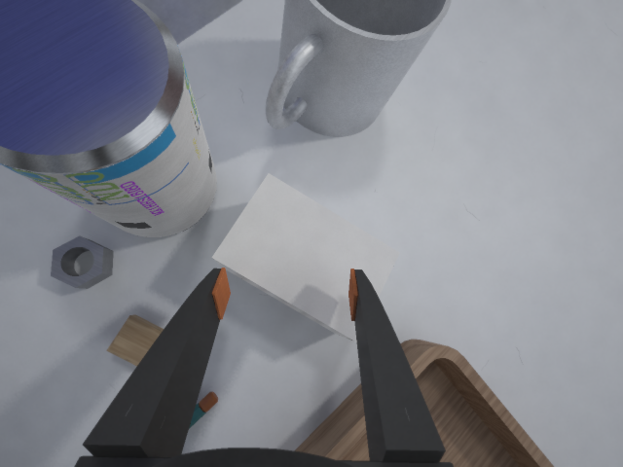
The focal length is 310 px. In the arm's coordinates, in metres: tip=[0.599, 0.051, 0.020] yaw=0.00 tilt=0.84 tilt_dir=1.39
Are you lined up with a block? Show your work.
Block: at (303, 254)
Where the gripper would land, going straight down: (287, 281)
Error right in the picture ≈ 0.008 m
Error up in the picture ≈ 0.015 m
Picture right, in the arm's axes = (cos(yaw), sin(yaw)) = (cos(0.00), sin(0.00)) = (1.000, 0.000)
Picture up, in the arm's axes = (-sin(yaw), cos(yaw)) = (0.000, 1.000)
Move = error right × picture right + error up × picture up = 0.008 × (1.000, 0.000) + 0.015 × (0.000, 1.000) = (0.008, 0.015) m
Target = tip + move = (0.599, 0.051) + (0.008, 0.015) = (0.607, 0.066) m
Length of the move = √(0.008² + 0.015²) = 0.017 m
Lined up (within 0.02 m)? 0.017 < 0.02, so yes
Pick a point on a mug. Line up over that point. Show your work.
Mug: at (346, 60)
Where the gripper would land, going straight down: (287, 281)
Error right in the picture ≈ 0.025 m
Error up in the picture ≈ 0.114 m
Picture right, in the arm's axes = (cos(yaw), sin(yaw)) = (cos(0.00), sin(0.00)) = (1.000, 0.000)
Picture up, in the arm's axes = (-sin(yaw), cos(yaw)) = (0.000, 1.000)
Move = error right × picture right + error up × picture up = 0.025 × (1.000, 0.000) + 0.114 × (0.000, 1.000) = (0.025, 0.114) m
Target = tip + move = (0.599, 0.051) + (0.025, 0.114) = (0.624, 0.165) m
Length of the move = √(0.025² + 0.114²) = 0.117 m
Already lined up (within 0.02 m)? 0.117 ≥ 0.02, so no
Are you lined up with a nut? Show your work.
Nut: at (69, 258)
Where the gripper would land, going straight down: (287, 281)
Error right in the picture ≈ -0.124 m
Error up in the picture ≈ 0.013 m
Picture right, in the arm's axes = (cos(yaw), sin(yaw)) = (cos(0.00), sin(0.00)) = (1.000, 0.000)
Picture up, in the arm's axes = (-sin(yaw), cos(yaw)) = (0.000, 1.000)
Move = error right × picture right + error up × picture up = -0.124 × (1.000, 0.000) + 0.013 × (0.000, 1.000) = (-0.124, 0.013) m
Target = tip + move = (0.599, 0.051) + (-0.124, 0.013) = (0.475, 0.064) m
Length of the move = √((-0.124)² + 0.013²) = 0.125 m
Lined up (within 0.02 m)? 0.125 ≥ 0.02, so no
